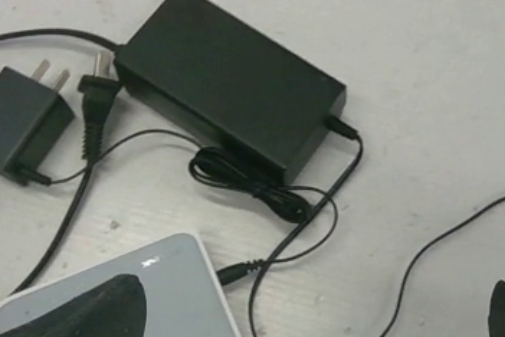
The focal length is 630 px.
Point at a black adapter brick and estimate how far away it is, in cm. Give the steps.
Position in the image: (219, 78)
Edge pixels: (140, 30), (320, 141)
Apparent size = √((320 − 140)² + (141 − 30)²) = 211 px
True size ≈ 10.8 cm
Distance = focal length × true size ÷ apparent size = 630 × 10.8 ÷ 211 = 32.2 cm
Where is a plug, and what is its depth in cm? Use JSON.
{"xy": [7, 134], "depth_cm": 30.6}
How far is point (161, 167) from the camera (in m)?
0.334
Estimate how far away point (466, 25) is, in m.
0.372
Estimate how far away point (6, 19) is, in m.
0.353
